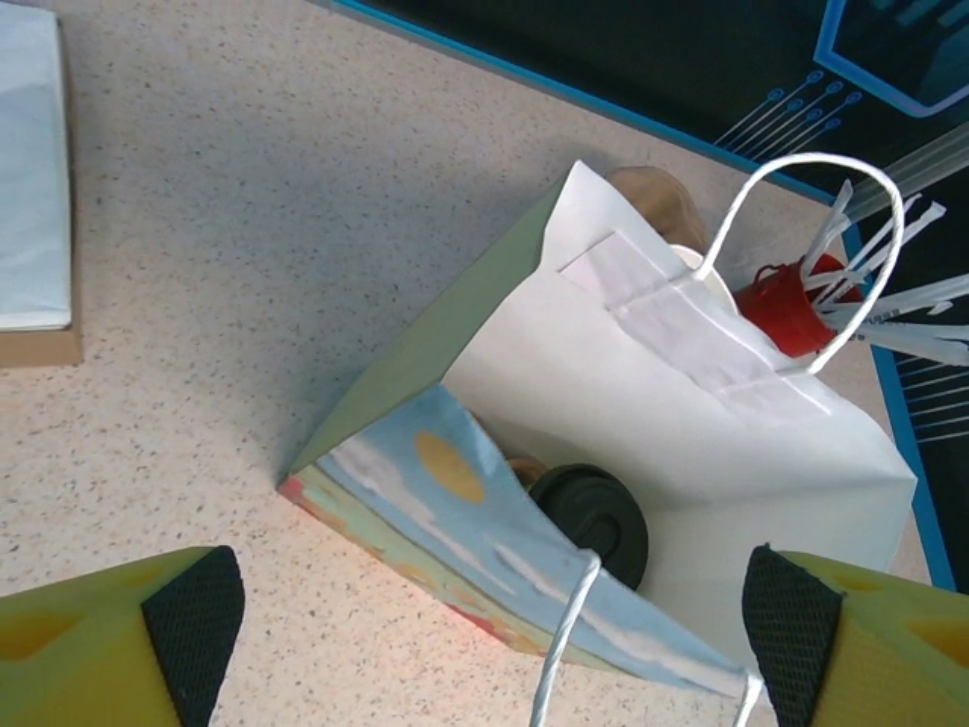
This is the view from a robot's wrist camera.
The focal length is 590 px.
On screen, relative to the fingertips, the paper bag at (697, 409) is higher.
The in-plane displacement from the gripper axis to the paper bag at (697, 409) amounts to 10.5 cm to the right and 8.7 cm down.
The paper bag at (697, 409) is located 23.7 cm from the end effector's fingertips.
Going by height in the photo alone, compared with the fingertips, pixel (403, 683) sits lower.
